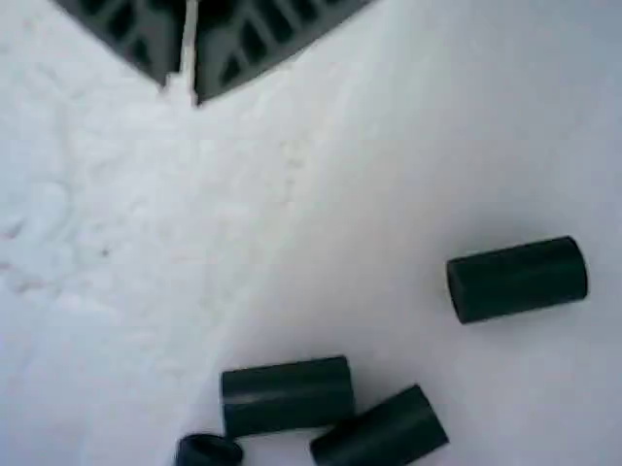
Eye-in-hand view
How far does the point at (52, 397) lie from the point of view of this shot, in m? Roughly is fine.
0.25
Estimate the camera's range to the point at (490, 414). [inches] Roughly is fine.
10
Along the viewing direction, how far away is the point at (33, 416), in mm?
251
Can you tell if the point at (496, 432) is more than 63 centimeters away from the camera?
No
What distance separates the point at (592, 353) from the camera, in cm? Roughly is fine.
27
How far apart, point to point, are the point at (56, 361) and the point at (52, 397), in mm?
20
